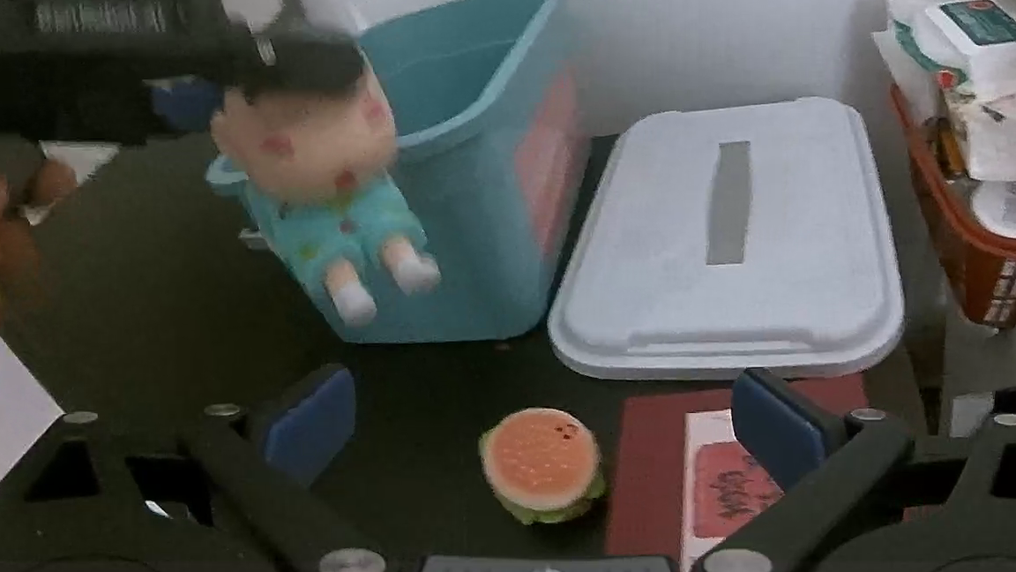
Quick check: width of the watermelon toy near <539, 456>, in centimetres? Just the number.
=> 5.3
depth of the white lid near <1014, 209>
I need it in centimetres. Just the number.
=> 30.0
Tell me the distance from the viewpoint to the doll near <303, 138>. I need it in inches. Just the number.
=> 8.1
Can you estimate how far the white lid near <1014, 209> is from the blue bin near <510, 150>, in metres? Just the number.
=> 0.292
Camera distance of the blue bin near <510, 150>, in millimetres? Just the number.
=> 364
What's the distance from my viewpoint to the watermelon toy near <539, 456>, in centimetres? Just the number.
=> 28.9
